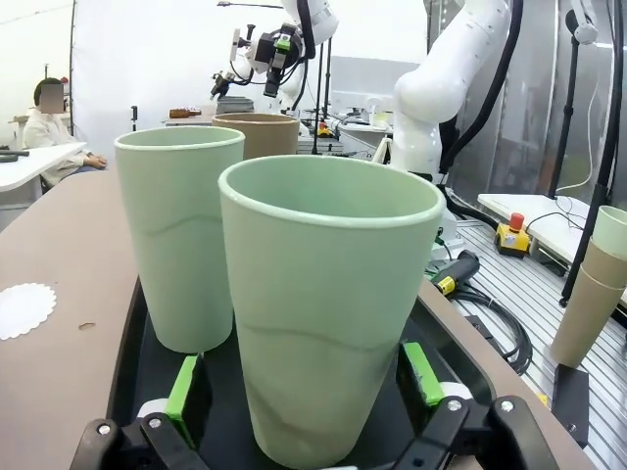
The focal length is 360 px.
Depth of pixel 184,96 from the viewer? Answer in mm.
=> 2790
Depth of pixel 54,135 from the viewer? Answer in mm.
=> 1919
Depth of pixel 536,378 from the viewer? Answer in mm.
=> 423
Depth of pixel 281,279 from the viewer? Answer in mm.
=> 111
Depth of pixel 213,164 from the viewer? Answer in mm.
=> 195
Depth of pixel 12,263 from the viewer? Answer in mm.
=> 332
